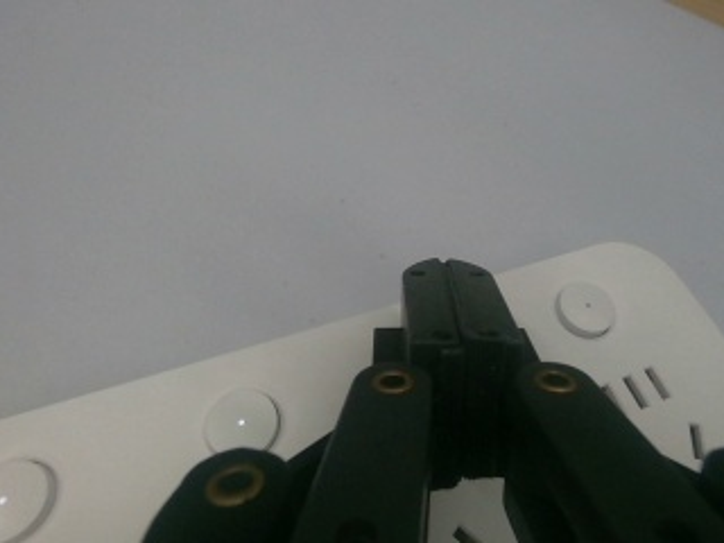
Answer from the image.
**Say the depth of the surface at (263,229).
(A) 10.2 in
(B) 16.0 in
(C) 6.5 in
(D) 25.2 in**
C

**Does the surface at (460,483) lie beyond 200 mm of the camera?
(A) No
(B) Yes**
A

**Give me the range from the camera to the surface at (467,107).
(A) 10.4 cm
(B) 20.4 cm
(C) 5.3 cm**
B

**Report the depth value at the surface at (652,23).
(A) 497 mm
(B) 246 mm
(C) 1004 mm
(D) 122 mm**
B

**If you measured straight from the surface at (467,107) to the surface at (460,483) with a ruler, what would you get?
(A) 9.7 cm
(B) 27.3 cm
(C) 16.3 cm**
C

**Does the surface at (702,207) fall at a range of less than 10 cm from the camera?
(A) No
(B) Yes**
A

